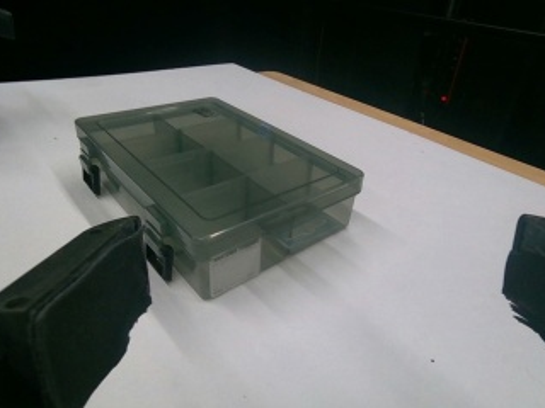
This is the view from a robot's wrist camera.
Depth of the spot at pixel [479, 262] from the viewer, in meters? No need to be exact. 0.26
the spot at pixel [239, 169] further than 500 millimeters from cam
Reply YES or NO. NO
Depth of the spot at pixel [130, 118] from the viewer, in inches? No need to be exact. 13
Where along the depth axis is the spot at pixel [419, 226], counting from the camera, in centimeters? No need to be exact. 29
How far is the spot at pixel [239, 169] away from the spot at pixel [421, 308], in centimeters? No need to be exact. 15
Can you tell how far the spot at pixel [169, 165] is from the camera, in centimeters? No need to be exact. 25
